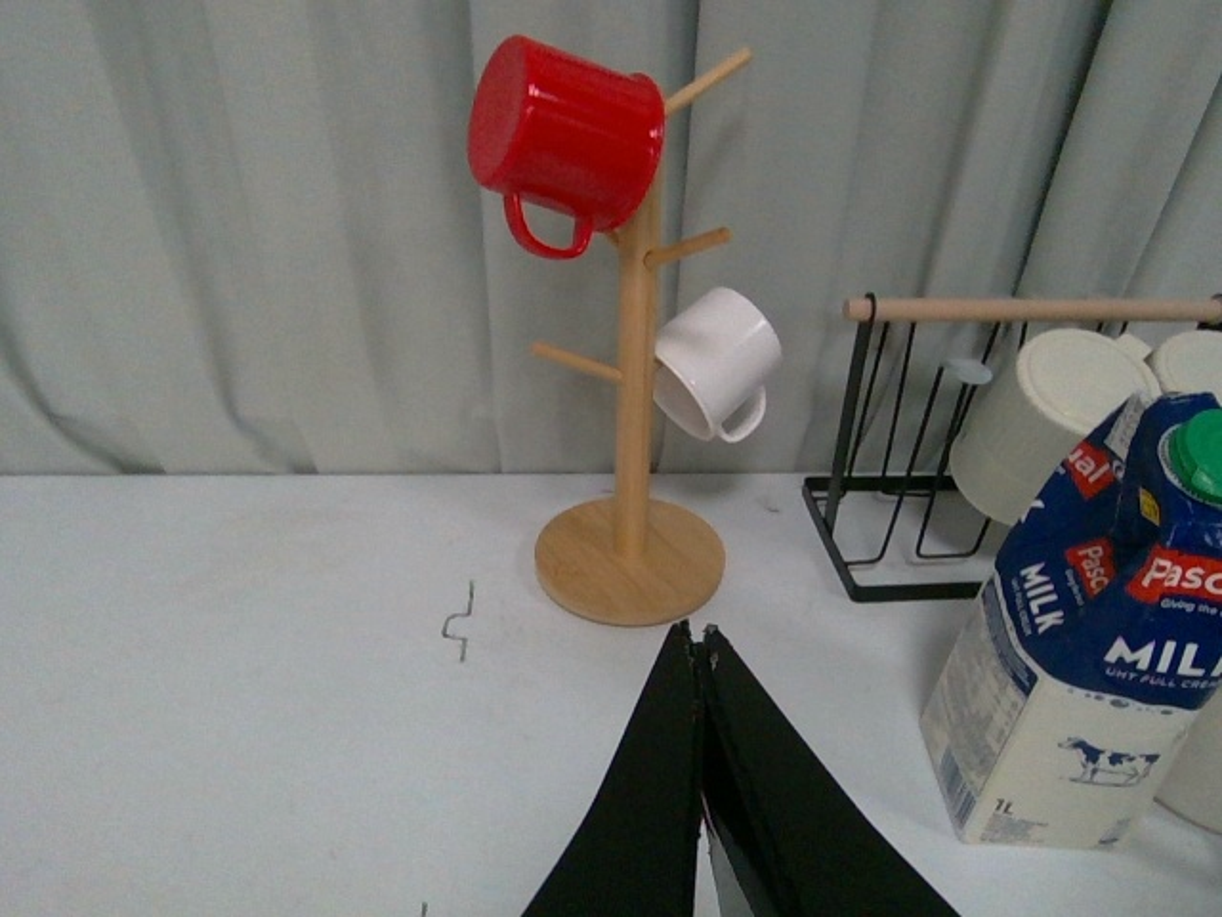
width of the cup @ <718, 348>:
9 cm
